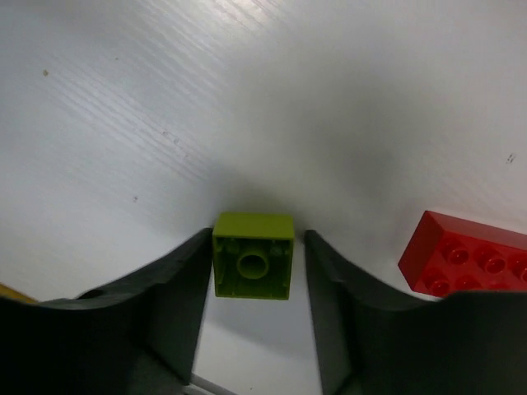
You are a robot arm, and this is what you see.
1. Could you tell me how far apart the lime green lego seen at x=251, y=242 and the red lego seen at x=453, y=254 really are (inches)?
3.3 inches
